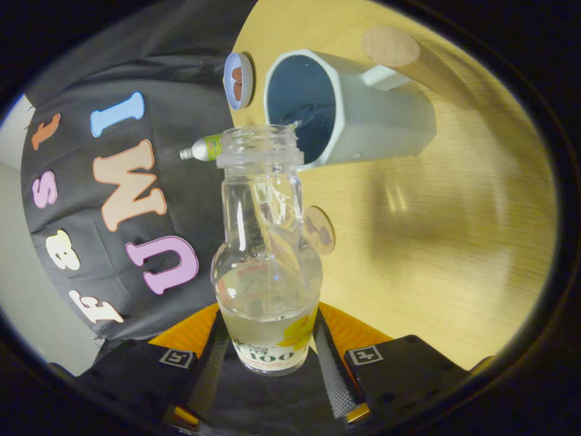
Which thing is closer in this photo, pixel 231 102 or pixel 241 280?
pixel 241 280

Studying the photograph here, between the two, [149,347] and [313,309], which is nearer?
[149,347]

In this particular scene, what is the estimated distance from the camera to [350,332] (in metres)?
0.092

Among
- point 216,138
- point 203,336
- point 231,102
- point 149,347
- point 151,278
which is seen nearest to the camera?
point 149,347

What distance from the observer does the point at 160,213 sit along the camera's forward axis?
678 millimetres

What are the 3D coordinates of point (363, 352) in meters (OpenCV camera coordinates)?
(0.036, 0.070, 0.066)

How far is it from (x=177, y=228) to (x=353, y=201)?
0.734 meters

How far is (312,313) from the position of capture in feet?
0.336

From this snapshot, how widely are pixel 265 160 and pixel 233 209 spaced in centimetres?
2.9

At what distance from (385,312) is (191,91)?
0.986 metres

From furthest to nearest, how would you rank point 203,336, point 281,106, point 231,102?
point 231,102 → point 281,106 → point 203,336

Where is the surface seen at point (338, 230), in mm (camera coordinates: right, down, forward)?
(67, 19, 270)

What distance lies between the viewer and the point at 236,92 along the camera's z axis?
415mm

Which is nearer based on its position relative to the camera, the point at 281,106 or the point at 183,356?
the point at 183,356

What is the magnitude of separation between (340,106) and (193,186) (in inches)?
29.90

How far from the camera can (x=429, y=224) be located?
0.477 ft

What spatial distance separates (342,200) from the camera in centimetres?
24.6

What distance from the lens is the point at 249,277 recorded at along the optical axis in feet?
0.286

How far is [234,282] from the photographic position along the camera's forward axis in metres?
0.088

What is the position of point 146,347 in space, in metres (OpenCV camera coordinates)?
(-0.068, 0.071, 0.055)

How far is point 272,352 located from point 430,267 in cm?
16.2

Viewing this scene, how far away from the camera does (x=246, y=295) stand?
0.087 meters

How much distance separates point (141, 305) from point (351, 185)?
112.0 centimetres
